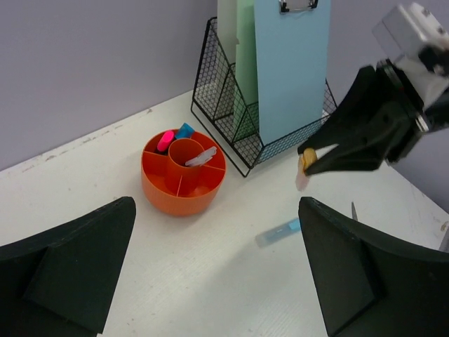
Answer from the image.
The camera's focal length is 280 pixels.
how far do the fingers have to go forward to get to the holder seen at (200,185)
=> Something like 9.1 inches.
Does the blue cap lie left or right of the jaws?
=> Left, I think.
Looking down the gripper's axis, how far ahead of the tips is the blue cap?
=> That'd be 11.5 inches.
